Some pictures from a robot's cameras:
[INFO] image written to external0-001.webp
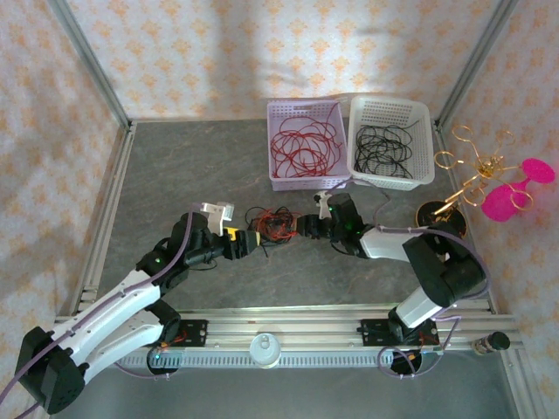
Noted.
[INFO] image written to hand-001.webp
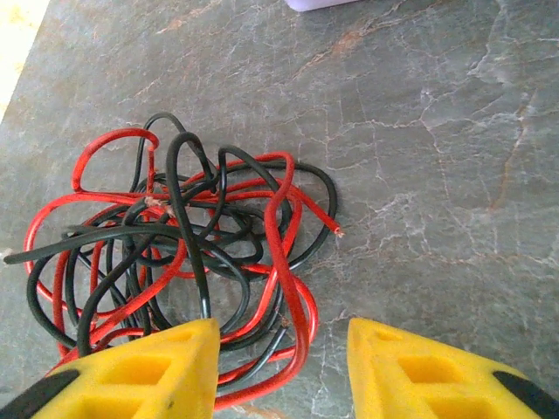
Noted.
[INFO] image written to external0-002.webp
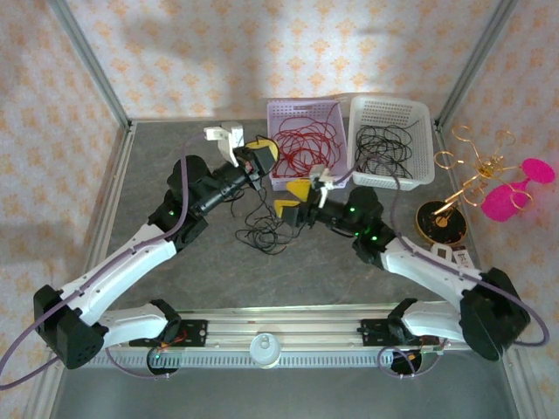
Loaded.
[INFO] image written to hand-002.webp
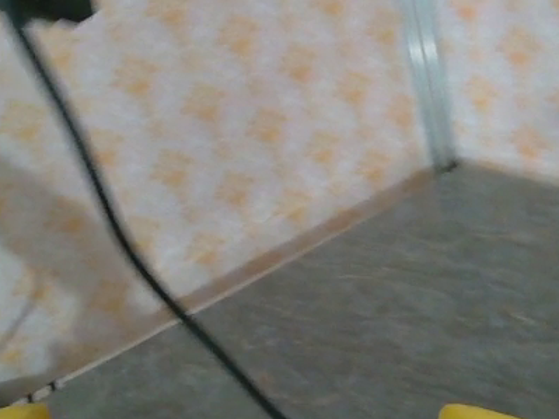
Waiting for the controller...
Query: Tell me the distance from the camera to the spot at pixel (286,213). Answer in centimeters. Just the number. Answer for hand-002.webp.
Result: 79.8
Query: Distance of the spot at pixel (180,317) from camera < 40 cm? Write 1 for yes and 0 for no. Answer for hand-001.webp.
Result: 1
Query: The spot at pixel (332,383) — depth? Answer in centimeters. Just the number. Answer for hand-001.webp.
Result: 12.4
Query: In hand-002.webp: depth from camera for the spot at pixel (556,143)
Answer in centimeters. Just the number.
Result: 69.6
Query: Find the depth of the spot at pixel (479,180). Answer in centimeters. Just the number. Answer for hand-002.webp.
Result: 76.2
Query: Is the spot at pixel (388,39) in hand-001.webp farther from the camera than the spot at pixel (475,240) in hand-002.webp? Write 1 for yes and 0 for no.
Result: 0
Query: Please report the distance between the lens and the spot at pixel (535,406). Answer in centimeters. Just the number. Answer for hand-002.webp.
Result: 41.2
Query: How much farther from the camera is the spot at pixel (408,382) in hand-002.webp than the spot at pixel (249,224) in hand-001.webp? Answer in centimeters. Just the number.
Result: 30.9
